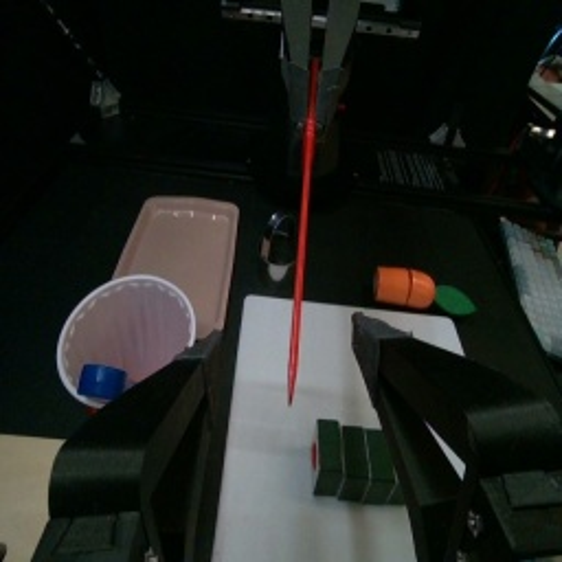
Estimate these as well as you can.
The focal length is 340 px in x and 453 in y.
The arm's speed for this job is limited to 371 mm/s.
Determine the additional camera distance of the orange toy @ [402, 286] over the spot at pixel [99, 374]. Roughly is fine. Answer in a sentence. The distance from the camera to the orange toy @ [402, 286] exceeds that to the spot at pixel [99, 374] by 29 centimeters.
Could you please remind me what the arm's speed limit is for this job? 371 mm/s
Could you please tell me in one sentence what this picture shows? It shows a robot workspace seen from a gripper's camera, with various items arranged on a dark tabletop.
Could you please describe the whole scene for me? A dark work surface holds a white board, a pinkish tray, a white cup with a blue object inside, an orange toy with a green leafy end, and a row of dark green blocks. Black gripper fingers reach in from the bottom, and another gripper at the top holds a long, thin red stick. Part of a keyboard is visible at the right edge.
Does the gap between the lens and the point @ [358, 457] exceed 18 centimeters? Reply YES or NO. YES.
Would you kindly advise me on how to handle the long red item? Please grip it gently around its shaft, as it is thin and may bend or snap.
